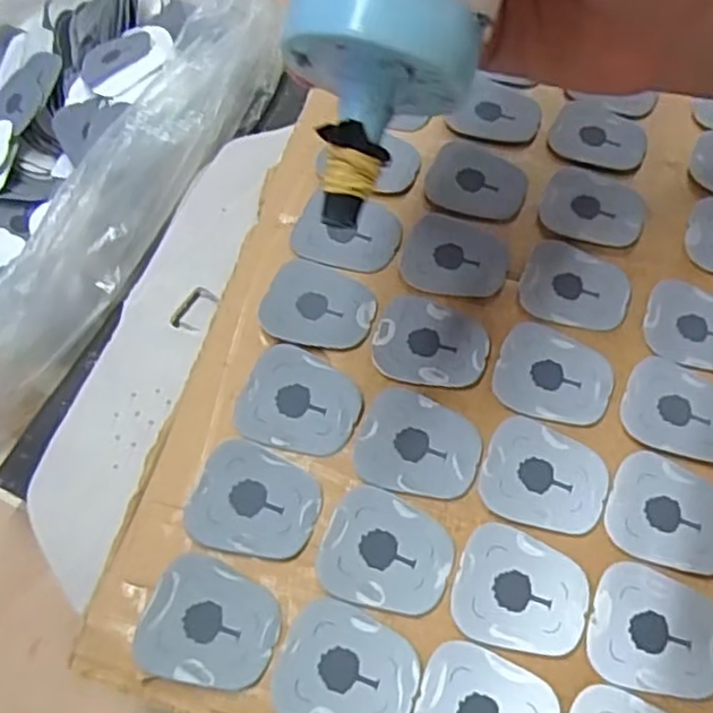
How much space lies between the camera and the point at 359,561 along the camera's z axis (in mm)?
213

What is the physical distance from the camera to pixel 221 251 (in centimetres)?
27.2

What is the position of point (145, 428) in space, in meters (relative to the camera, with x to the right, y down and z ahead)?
(-0.071, 0.024, 0.240)

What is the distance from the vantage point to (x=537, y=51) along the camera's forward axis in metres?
0.222

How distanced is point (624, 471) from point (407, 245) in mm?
110

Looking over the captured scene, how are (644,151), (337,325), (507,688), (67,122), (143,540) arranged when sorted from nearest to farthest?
(507,688) < (143,540) < (337,325) < (644,151) < (67,122)

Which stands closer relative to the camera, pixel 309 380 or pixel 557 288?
pixel 309 380

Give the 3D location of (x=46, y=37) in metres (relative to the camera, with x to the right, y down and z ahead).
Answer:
(-0.170, -0.175, 0.391)

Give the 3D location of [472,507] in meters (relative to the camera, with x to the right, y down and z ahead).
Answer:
(0.036, 0.047, 0.222)

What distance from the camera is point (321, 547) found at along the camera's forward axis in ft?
0.707

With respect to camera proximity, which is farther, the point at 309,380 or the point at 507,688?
the point at 309,380

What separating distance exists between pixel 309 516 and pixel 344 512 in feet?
0.036

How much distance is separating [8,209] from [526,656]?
0.314 metres

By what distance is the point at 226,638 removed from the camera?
20.4cm

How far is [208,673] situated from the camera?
0.199 metres

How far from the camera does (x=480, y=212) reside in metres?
0.277

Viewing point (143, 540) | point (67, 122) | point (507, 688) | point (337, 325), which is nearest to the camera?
point (507, 688)

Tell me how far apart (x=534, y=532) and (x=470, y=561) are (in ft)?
0.074

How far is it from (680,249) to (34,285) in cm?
24.9

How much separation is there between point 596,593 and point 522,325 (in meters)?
0.092

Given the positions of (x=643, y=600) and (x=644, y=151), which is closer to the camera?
(x=643, y=600)

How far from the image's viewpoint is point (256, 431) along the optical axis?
0.232m

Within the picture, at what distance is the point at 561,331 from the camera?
253 mm
